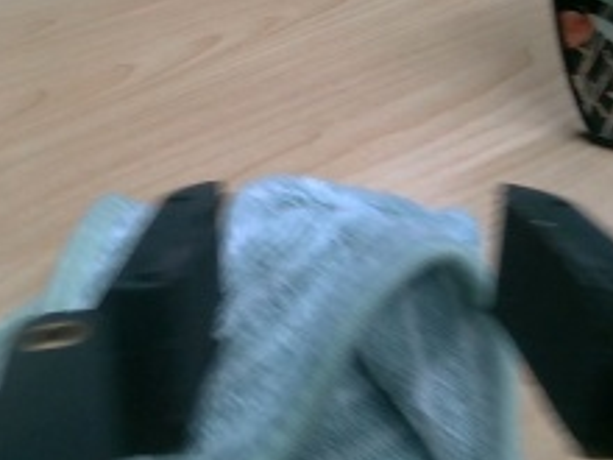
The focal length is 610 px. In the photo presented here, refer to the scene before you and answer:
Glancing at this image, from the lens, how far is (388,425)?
0.122m

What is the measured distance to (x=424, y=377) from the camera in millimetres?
113

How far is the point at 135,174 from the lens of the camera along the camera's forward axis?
240mm

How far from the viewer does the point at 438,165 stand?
250mm

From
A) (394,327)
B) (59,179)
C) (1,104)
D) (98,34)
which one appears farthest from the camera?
(98,34)

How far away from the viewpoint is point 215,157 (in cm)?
24.8

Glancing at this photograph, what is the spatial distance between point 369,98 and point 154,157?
0.332ft

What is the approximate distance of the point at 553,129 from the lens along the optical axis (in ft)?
0.879

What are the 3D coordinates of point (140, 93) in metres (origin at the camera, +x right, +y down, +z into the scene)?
(-0.077, -0.063, 0.275)

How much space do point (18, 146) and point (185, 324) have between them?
0.681ft

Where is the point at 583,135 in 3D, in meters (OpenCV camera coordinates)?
(0.123, -0.042, 0.266)

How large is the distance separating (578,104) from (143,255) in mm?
230

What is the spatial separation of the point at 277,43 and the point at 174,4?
0.232ft

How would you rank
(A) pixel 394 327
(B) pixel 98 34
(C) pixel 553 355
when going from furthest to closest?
(B) pixel 98 34, (A) pixel 394 327, (C) pixel 553 355

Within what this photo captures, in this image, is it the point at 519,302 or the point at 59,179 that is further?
the point at 59,179

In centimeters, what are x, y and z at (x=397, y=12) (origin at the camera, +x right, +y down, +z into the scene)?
(5.0, -12.1, 33.1)

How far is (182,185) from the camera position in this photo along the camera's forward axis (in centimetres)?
23.7

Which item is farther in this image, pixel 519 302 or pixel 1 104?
pixel 1 104

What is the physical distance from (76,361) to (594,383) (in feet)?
0.190

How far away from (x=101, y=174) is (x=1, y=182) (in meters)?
0.039

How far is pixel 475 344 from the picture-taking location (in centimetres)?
11.3

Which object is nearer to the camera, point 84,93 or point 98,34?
point 84,93

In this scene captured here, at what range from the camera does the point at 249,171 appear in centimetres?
24.3
